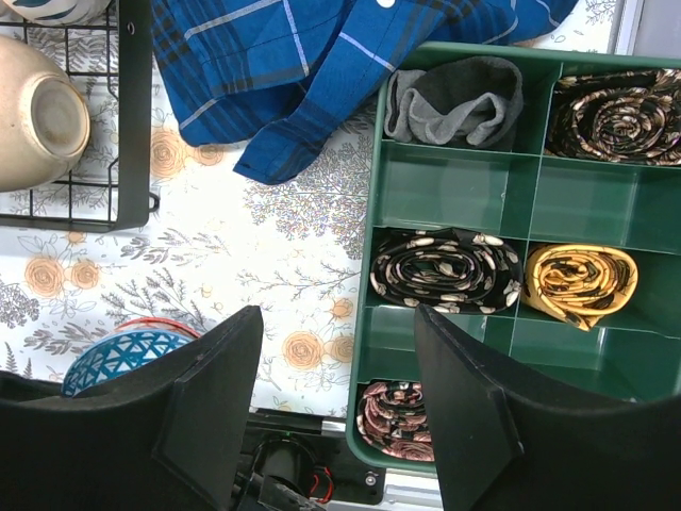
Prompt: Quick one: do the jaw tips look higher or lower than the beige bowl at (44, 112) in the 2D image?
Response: Lower.

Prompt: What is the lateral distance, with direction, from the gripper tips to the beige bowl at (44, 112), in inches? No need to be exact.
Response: Left by 8 inches.

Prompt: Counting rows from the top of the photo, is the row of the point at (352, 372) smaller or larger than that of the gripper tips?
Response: Larger.

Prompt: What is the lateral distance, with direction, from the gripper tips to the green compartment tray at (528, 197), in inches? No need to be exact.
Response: Right by 5 inches.

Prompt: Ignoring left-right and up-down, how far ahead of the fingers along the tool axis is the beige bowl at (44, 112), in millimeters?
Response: 183 millimeters.

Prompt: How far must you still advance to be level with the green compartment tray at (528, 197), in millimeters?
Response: 151 millimeters.

